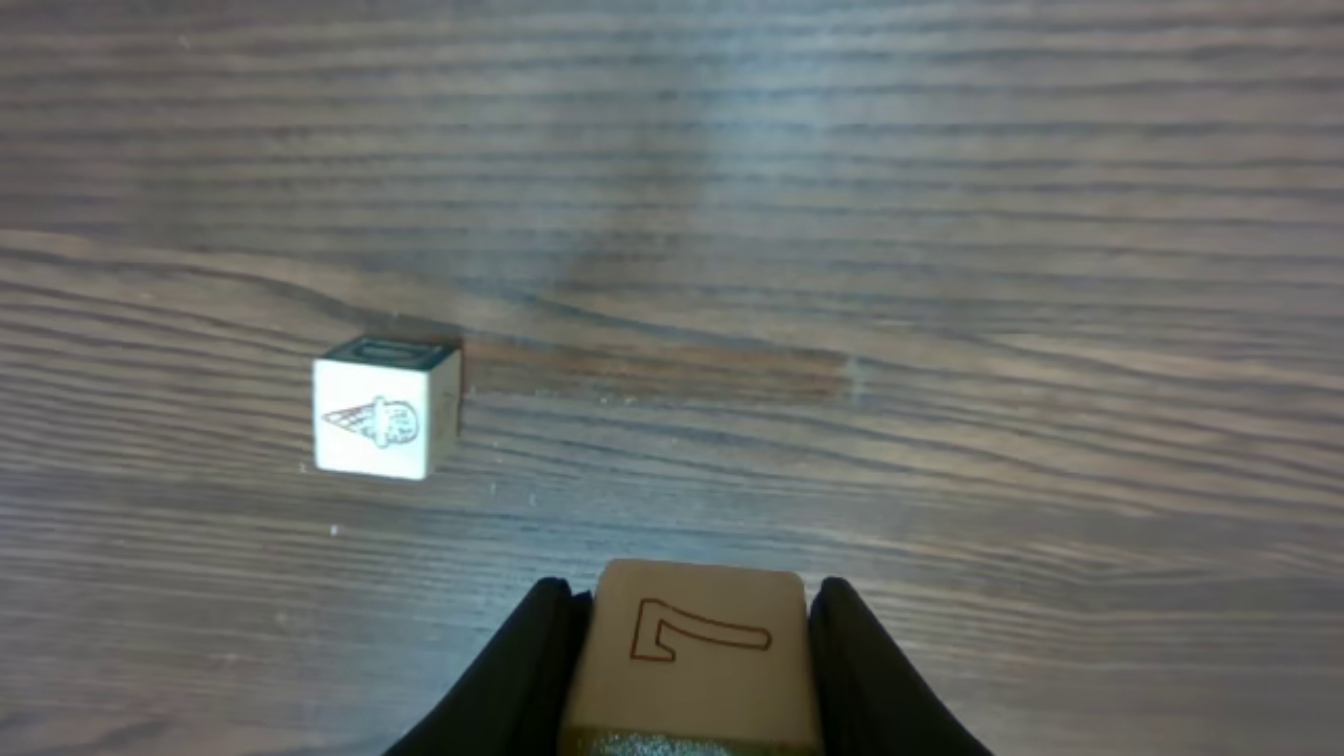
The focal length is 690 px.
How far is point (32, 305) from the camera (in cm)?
19.5
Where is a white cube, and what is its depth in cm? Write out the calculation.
Position in the image: (385, 381)
Edge pixels: (313, 403), (455, 413)
Size in pixels = sqrt((455 - 313)^2 + (413 - 403)^2) = 142 px
True size: about 3.6 cm
Depth = focal length * true size / size in pixels = 690 * 3.6 / 142 = 17.5 cm
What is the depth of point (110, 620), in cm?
22.4
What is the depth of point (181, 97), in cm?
18.2
